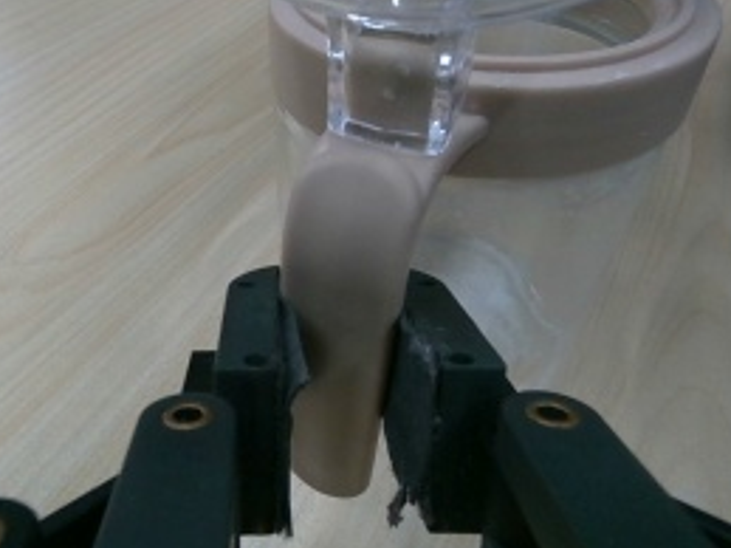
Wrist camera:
[INFO] Euclidean distance the pink handle located at column 348, row 317 to the spot at pixel column 543, row 444: 25 millimeters
[INFO] the pink handle located at column 348, row 317 distance from lens: 74 millimeters
[INFO] nearer item, the spot at pixel column 608, row 52 vs the spot at pixel column 86, row 266: the spot at pixel column 608, row 52
[INFO] depth to the spot at pixel column 184, row 216: 214 millimeters
[INFO] extra camera distance the spot at pixel column 9, row 199 compared to the spot at pixel column 577, row 153: 124 millimeters
[INFO] camera depth of the spot at pixel column 543, row 444: 65 millimeters
